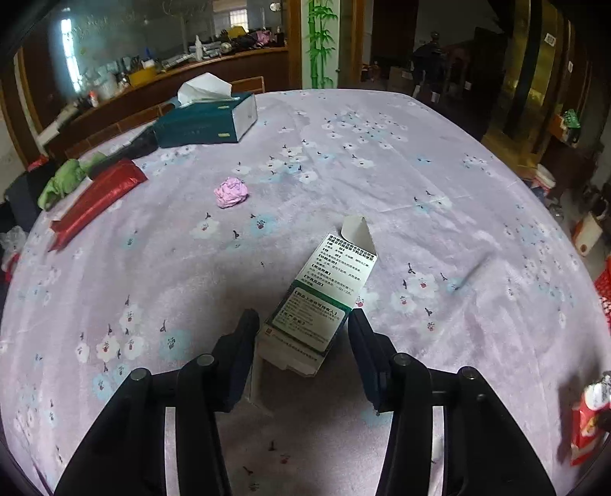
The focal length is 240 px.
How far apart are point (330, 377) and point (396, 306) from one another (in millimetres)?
64

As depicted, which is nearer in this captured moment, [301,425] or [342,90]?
[301,425]

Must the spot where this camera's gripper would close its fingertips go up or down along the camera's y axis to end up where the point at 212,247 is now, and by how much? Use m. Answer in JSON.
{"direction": "up", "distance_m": 0.041}

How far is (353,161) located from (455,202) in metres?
0.125

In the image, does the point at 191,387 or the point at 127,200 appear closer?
the point at 191,387

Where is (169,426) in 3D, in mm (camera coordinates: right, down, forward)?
(-83, 107, 98)

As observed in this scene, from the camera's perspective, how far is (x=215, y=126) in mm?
265

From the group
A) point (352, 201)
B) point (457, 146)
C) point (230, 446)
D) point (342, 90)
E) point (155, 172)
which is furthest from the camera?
point (342, 90)

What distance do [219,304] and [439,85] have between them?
3422 mm

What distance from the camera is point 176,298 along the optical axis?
152 mm

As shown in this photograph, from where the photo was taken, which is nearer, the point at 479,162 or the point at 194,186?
the point at 194,186

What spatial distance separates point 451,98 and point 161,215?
3426 mm

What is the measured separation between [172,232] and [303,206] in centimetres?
12.2

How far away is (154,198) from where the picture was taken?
0.221 metres

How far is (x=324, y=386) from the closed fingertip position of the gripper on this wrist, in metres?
0.044

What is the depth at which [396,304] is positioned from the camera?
0.148m

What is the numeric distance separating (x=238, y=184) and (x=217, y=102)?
0.167 m

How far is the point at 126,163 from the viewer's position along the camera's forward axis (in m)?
0.251

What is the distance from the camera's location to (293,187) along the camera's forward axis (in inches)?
8.70

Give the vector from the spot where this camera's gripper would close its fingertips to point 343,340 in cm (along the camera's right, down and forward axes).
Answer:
(2.4, 1.8, 0.5)

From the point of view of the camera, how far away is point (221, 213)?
0.201 meters

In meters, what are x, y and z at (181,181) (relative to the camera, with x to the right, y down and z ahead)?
(-0.141, -0.084, 0.236)

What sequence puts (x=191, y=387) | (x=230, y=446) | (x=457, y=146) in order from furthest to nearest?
(x=457, y=146) > (x=230, y=446) > (x=191, y=387)

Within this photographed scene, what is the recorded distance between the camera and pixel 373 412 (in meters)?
0.108

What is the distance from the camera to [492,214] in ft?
0.662

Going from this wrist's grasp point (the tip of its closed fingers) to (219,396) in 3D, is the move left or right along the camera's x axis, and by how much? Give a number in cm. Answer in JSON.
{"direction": "left", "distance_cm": 2.7}

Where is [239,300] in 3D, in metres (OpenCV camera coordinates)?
(-0.043, 0.031, 0.152)
